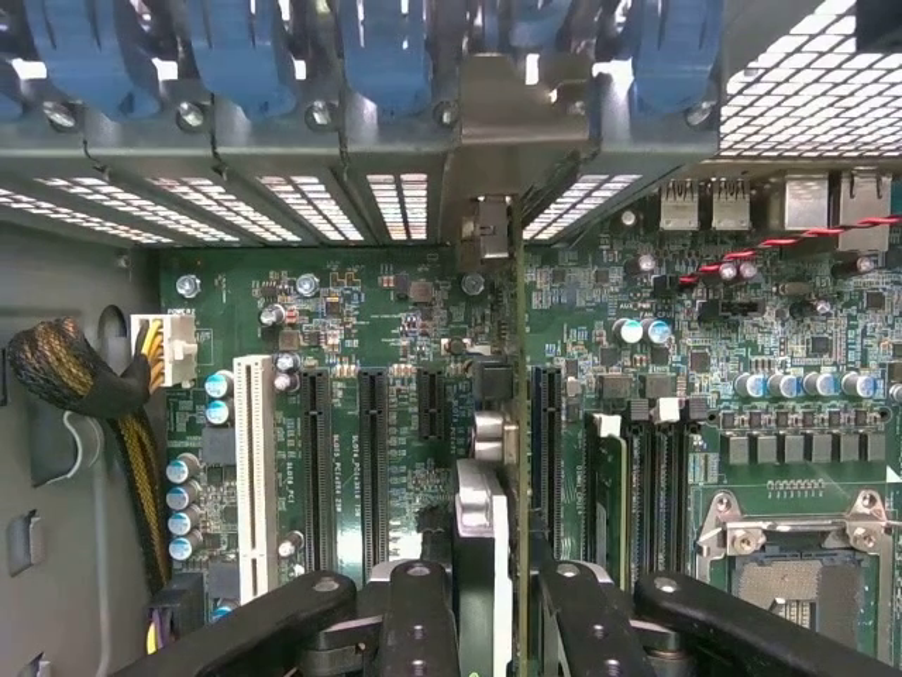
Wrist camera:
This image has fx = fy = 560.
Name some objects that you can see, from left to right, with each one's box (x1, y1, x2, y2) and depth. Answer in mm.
black cable bundle: [8, 317, 171, 594], 128 mm
blue plastic clip: [25, 0, 161, 121], 74 mm
white power connector: [130, 315, 199, 388], 178 mm
green motherboard: [161, 224, 902, 664], 199 mm
silver capacitor: [165, 453, 200, 484], 192 mm
silver capacitor: [165, 480, 202, 511], 192 mm
silver capacitor: [168, 505, 202, 536], 192 mm
silver capacitor: [169, 530, 203, 561], 192 mm
blue plastic clip: [187, 0, 297, 120], 75 mm
white PCI slot: [234, 355, 279, 604], 185 mm
silver capacitor: [278, 530, 304, 559], 198 mm
black PCIe slot: [299, 370, 337, 570], 198 mm
blue plastic clip: [340, 0, 431, 117], 77 mm
black PCIe slot: [358, 368, 389, 578], 196 mm
black PCIe slot: [417, 367, 445, 440], 192 mm
black PCIe slot: [531, 367, 562, 557], 195 mm
blue plastic clip: [623, 0, 723, 116], 77 mm
silver capacitor: [768, 374, 798, 399], 196 mm

